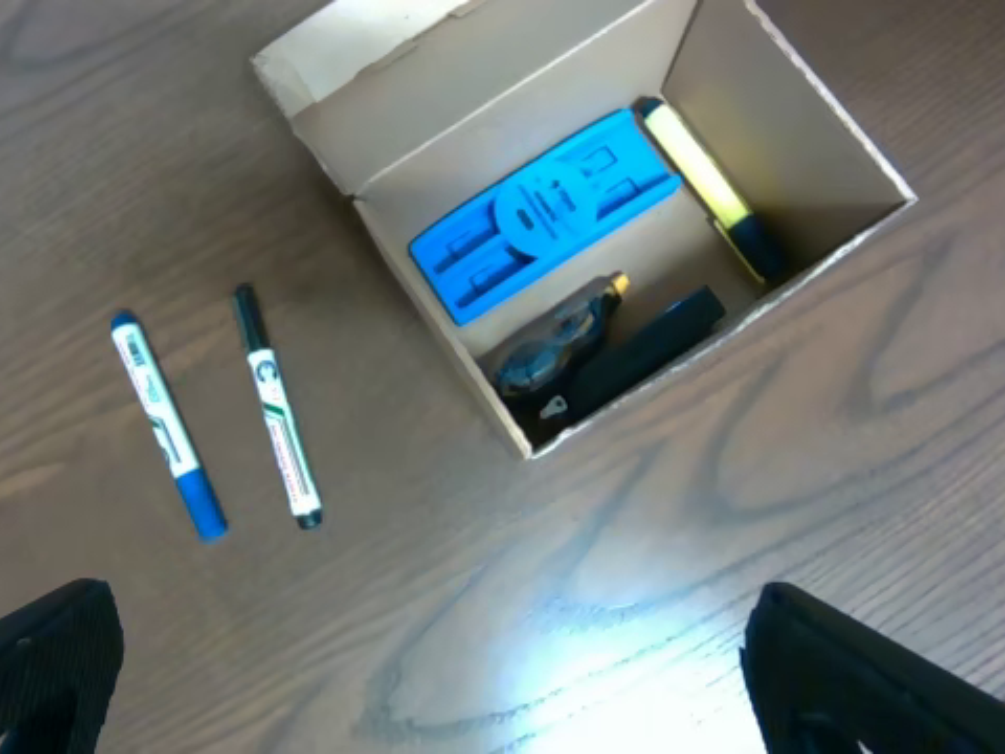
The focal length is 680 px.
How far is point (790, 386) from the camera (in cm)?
36.2
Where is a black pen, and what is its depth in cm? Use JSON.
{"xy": [277, 403], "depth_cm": 37.1}
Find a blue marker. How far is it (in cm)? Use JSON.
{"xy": [166, 424], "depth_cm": 37.6}
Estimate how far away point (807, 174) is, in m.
0.32
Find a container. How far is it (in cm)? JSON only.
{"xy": [442, 84], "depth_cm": 32.7}
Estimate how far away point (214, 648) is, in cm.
37.1
